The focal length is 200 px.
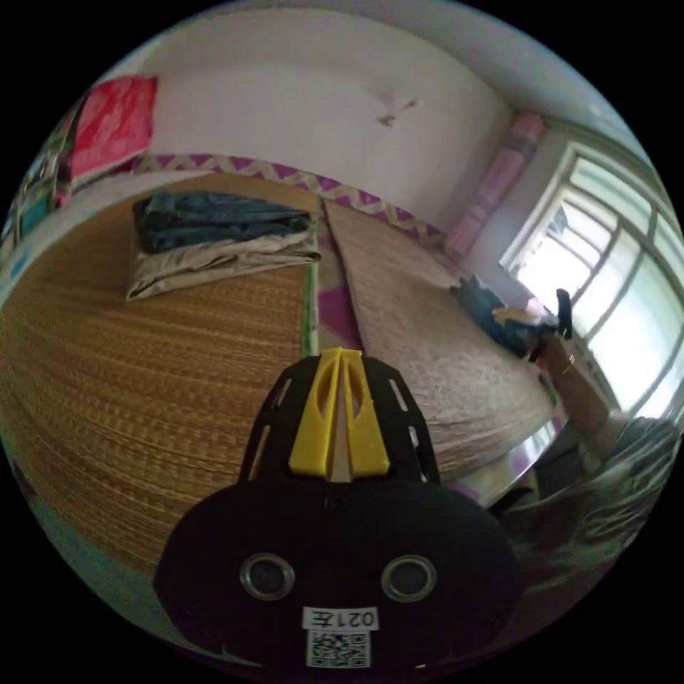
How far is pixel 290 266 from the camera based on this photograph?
1.788 feet

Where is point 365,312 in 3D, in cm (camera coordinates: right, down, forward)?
(5.5, -10.3, 58.0)

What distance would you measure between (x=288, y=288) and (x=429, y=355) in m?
0.441

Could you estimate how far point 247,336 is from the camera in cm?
34.8

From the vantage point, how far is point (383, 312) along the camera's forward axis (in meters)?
0.625

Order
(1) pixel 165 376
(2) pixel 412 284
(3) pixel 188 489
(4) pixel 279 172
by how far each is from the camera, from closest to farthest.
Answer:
(3) pixel 188 489 < (1) pixel 165 376 < (2) pixel 412 284 < (4) pixel 279 172

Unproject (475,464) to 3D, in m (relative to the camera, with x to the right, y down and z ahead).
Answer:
(0.299, 0.268, 0.363)

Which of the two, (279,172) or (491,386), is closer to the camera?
(491,386)

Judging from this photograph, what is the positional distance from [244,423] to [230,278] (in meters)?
0.351

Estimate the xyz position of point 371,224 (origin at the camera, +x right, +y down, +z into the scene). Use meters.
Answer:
(0.242, -1.172, 1.710)

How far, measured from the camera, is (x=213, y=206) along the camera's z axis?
0.382 metres

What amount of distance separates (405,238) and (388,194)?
0.810 meters

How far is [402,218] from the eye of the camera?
7.840 feet

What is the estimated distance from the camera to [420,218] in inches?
94.33

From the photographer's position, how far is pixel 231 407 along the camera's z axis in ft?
0.847

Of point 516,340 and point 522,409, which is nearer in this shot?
point 522,409

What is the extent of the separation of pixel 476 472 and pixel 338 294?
0.614 meters

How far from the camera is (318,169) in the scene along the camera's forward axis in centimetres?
180.3

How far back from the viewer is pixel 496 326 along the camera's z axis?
93.4 cm

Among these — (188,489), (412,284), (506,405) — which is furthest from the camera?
(412,284)

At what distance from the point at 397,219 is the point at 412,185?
51.6 cm

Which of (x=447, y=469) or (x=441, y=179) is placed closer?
(x=447, y=469)

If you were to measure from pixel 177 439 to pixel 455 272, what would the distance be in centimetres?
240.7
